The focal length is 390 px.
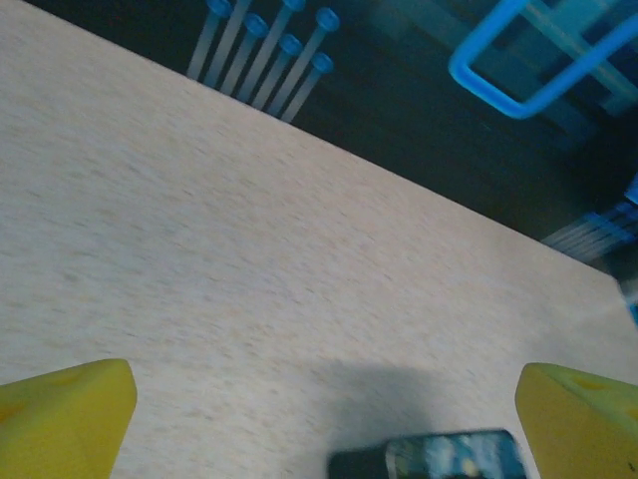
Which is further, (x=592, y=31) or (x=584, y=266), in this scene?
(x=584, y=266)

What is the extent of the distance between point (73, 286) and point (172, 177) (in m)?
0.124

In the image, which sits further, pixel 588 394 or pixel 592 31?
pixel 592 31

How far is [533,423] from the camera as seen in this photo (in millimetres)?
87

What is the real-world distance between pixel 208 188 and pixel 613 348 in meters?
0.668

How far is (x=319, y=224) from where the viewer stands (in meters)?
0.401

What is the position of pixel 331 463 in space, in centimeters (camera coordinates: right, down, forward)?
(0.9, 16.6, 28.5)

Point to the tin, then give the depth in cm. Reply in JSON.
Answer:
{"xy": [454, 459], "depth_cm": 25.2}

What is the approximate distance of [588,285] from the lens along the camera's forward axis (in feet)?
2.242

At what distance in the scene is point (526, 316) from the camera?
526mm

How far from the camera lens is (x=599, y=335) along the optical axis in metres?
0.612

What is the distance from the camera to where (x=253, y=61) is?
1.298 feet

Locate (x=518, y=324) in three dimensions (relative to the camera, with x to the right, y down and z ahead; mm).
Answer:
(262, 112, 505)

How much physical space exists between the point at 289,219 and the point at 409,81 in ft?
0.653

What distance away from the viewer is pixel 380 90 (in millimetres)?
425

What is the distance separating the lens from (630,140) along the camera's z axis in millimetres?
487

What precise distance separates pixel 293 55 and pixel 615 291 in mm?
747
